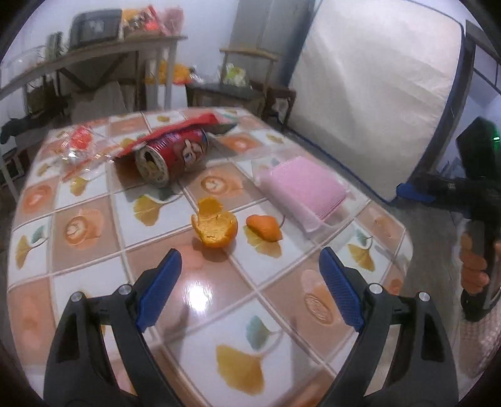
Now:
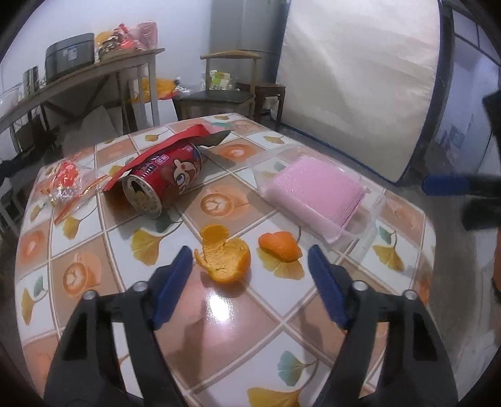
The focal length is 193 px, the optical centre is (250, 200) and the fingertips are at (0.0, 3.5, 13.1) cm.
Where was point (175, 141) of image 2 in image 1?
[189, 124]
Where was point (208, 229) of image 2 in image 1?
[205, 200]
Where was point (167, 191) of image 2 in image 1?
[175, 165]
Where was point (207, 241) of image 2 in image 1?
[202, 211]
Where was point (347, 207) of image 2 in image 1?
[329, 205]
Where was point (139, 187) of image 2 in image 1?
[151, 158]
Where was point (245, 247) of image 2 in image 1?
[234, 220]
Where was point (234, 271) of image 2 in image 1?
[222, 237]
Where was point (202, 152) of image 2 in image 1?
[209, 139]
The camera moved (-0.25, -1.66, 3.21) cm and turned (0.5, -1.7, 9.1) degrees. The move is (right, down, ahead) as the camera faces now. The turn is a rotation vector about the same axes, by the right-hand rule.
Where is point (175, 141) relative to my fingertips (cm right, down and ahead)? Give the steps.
Same point in image 1: (189, 124)
Lens distortion: small
With the camera's turn undone = (189, 124) rotated by (-0.5, 1.7, -9.1) degrees = (184, 137)
Shift in x = 184 - 175 = 9 px, too small to triangulate
Depth ≈ 20.7 cm
Right of the camera ≈ -8.9 cm
Down from the camera ≈ -6.9 cm
From the fingertips = (right, down, depth) - fingertips = (-8.9, -6.9, 20.7) - (0.0, 3.5, 13.1) = (-8.9, -10.4, 7.6) cm
Between the fingers? no
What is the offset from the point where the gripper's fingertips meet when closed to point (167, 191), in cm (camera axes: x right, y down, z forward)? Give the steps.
Same point in image 1: (175, 165)
Lens distortion: too large to triangulate
Depth ≈ 18.9 cm
Right of the camera ≈ -8.7 cm
Down from the camera ≈ -0.9 cm
From the fingertips = (right, down, depth) - fingertips = (-8.7, -0.9, 18.9) - (0.0, 3.5, 13.1) = (-8.7, -4.4, 5.8) cm
Between the fingers? no
